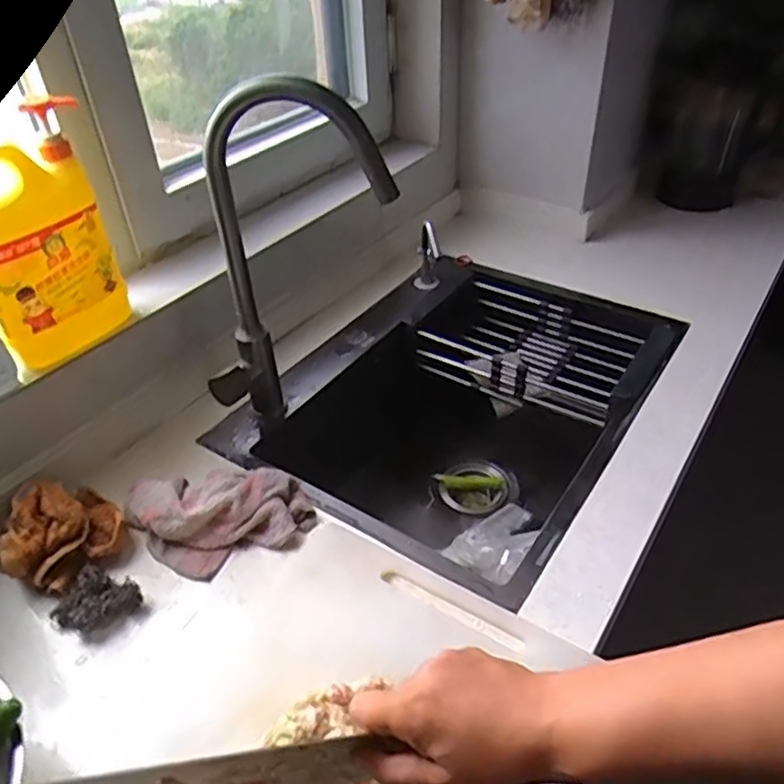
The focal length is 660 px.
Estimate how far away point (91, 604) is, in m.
0.63
